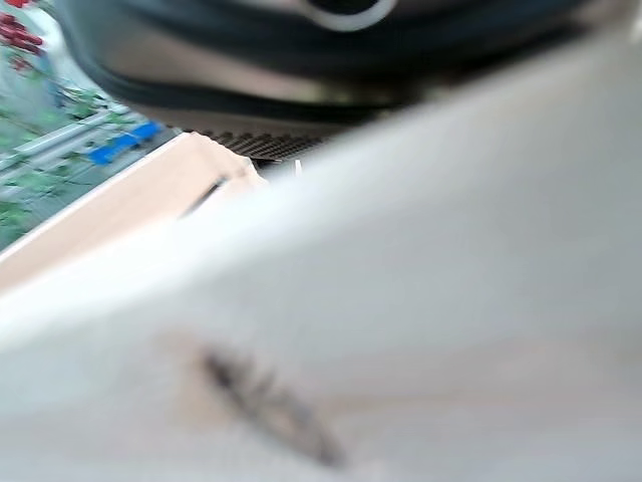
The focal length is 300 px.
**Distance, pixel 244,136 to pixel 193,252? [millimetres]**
Approx. 44 mm.

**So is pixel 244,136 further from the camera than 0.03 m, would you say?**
Yes.

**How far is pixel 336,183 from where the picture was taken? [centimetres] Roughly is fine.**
Approx. 9 cm.

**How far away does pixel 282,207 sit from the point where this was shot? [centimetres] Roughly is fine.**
Approx. 9 cm.

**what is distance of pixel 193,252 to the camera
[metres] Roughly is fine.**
Approx. 0.09 m.

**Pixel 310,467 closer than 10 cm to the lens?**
Yes.

